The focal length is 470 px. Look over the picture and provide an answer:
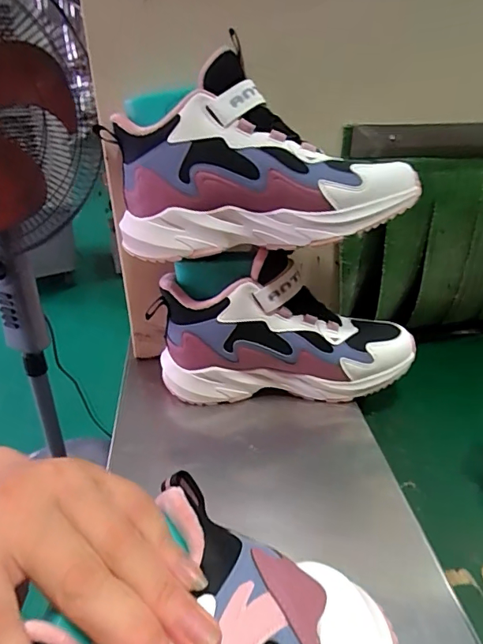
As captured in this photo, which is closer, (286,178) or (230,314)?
(286,178)

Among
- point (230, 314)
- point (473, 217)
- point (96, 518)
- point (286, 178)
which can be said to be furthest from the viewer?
point (473, 217)

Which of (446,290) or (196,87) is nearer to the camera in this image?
(196,87)

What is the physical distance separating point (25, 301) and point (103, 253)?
1.622 m

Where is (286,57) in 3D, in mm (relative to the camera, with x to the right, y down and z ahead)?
(35, -206, 365)

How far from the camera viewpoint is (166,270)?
45.2 centimetres

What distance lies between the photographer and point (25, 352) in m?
1.042

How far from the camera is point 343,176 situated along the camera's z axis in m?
0.363

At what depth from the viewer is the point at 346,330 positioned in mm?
452

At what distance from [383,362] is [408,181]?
169 millimetres

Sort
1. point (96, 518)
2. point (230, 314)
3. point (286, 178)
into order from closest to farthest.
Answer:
1. point (96, 518)
2. point (286, 178)
3. point (230, 314)

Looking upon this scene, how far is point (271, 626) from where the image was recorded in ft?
0.626

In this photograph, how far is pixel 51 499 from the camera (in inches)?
7.45

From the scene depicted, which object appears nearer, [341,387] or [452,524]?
[452,524]

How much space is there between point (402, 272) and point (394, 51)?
258mm

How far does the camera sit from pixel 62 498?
191mm

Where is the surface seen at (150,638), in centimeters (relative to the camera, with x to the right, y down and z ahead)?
(-3.1, 10.6, 15.8)

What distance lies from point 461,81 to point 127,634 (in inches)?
16.68

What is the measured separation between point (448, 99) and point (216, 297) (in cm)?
26.6

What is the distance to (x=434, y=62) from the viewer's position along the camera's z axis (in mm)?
333

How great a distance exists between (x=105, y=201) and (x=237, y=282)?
89.19 inches

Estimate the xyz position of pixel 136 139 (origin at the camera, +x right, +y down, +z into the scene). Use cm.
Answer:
(-8.6, -15.0, 38.6)

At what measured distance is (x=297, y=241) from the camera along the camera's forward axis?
0.377 m
